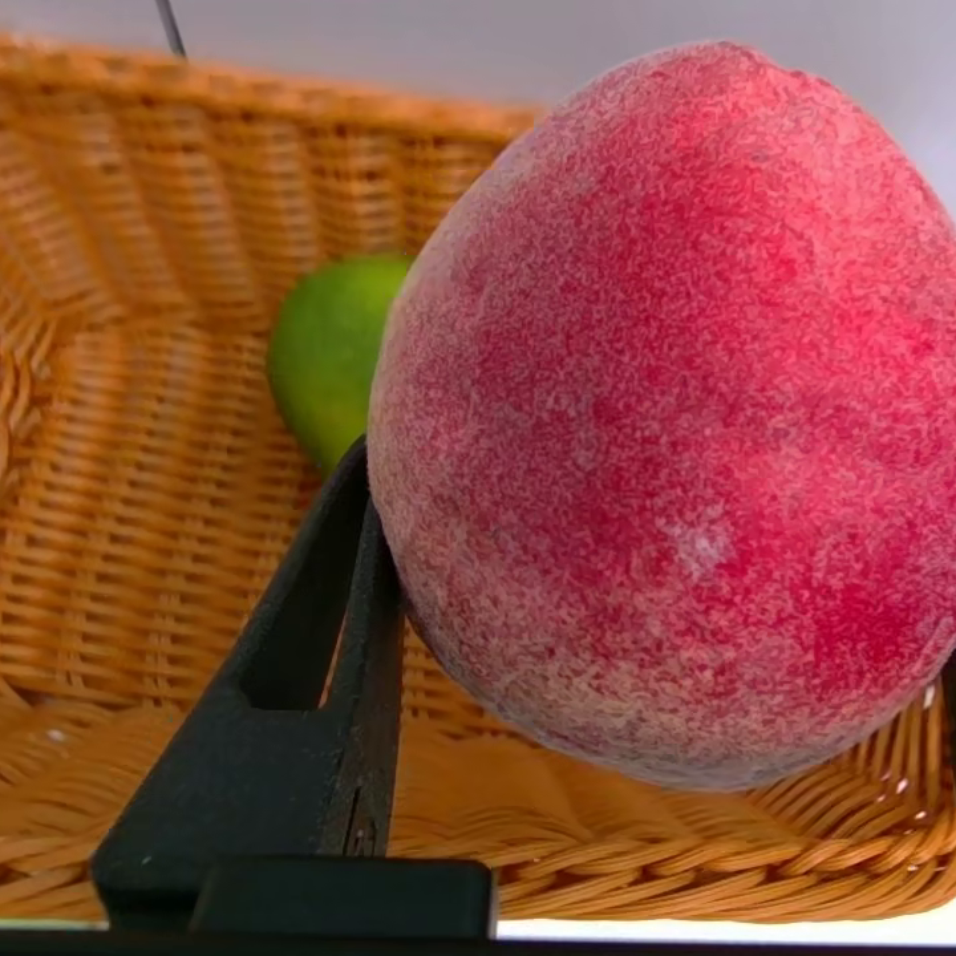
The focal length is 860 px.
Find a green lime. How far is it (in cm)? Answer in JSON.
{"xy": [325, 340], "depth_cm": 21.0}
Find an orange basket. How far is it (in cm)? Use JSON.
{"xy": [36, 217], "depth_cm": 24.0}
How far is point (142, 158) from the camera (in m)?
0.23
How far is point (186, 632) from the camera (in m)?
0.24
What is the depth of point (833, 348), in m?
0.07
